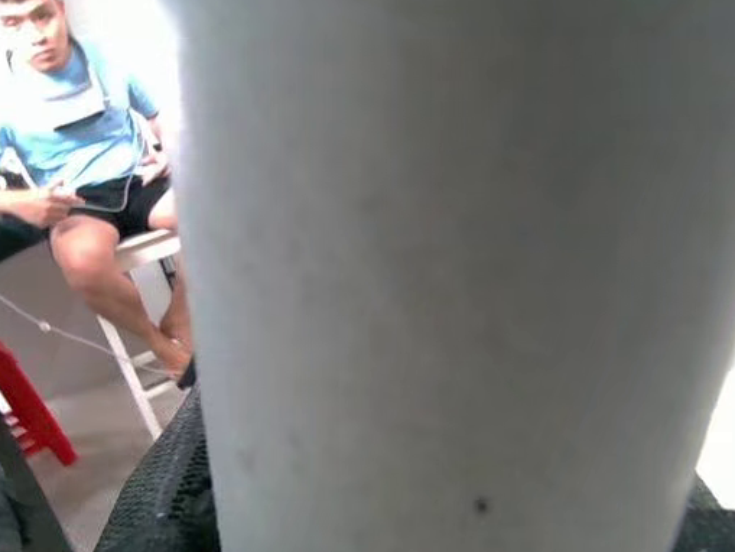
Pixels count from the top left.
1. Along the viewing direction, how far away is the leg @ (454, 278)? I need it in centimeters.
4.7 centimeters
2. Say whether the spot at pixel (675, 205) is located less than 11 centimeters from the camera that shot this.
Yes
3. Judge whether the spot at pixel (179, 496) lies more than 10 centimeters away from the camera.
No
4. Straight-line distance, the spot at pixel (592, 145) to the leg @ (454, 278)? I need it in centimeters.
1.4 centimeters
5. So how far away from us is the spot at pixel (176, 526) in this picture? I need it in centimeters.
6.0 centimeters
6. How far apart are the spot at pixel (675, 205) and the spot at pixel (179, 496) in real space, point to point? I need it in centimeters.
5.6 centimeters
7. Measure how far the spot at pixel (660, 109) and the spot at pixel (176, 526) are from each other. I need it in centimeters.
5.9 centimeters
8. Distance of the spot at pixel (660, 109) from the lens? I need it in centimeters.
4.4 centimeters
